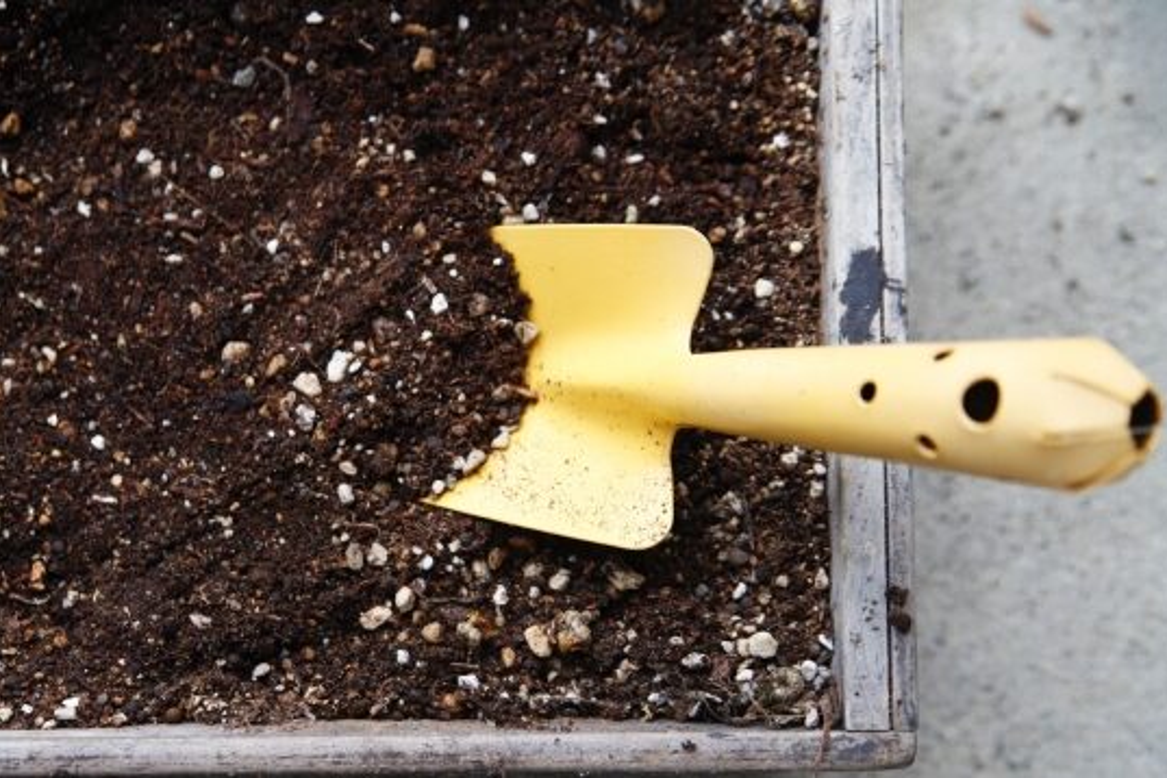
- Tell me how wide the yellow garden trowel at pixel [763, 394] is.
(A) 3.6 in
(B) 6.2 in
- A
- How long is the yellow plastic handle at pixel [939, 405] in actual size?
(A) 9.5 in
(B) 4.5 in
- B
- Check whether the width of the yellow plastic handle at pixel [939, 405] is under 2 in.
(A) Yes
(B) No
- A
